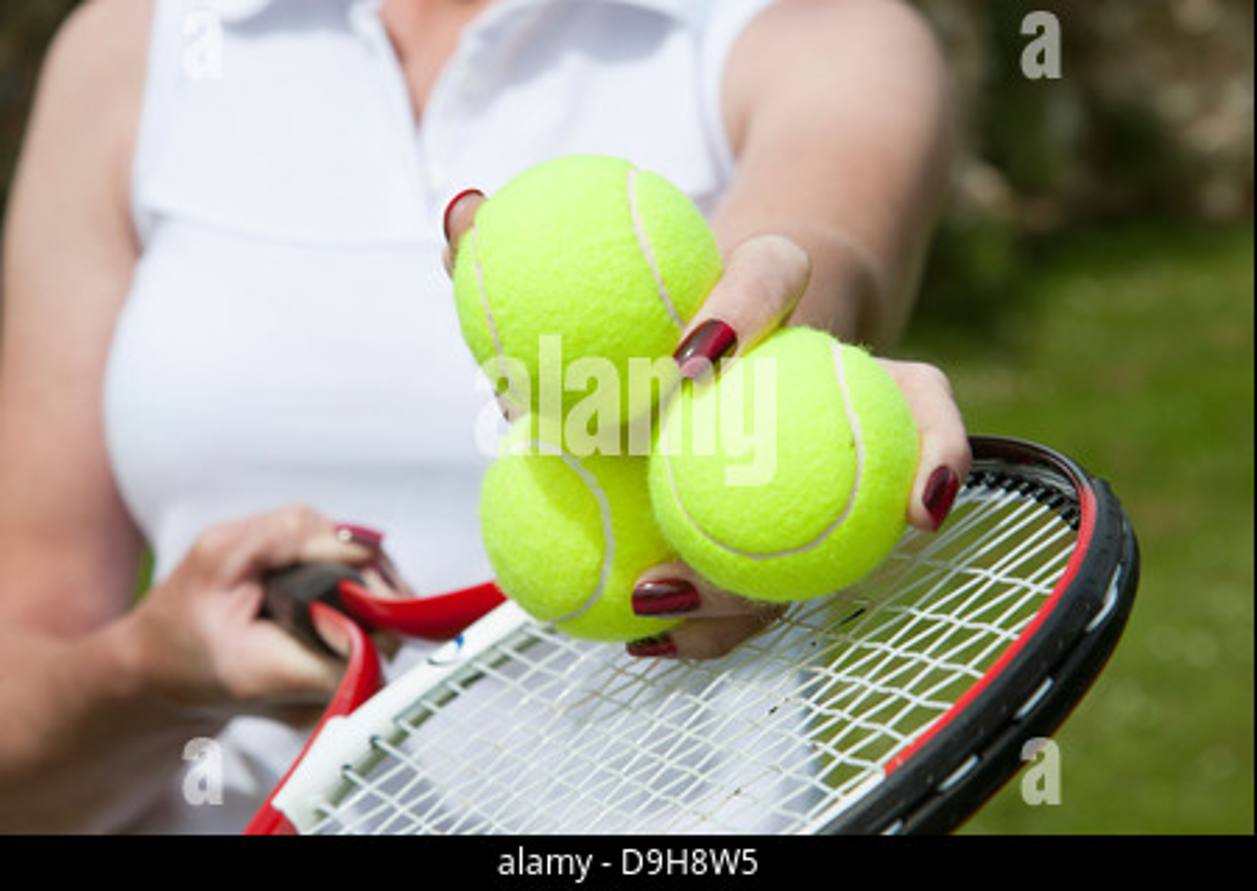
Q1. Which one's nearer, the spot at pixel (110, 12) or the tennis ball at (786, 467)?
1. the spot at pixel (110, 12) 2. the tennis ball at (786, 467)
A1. 2.

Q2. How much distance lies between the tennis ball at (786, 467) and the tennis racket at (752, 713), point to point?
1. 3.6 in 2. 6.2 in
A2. 1.

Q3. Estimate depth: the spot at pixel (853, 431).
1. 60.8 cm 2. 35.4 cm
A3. 1.

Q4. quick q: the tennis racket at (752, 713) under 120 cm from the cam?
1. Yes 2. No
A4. 1.

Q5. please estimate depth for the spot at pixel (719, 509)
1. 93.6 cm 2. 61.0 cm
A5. 2.

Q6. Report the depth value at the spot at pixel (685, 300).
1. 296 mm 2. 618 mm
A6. 2.

